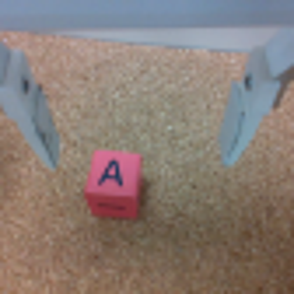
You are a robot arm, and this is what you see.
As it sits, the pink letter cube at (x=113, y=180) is 1.4 inches tall.
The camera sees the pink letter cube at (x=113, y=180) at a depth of 9.9 inches.
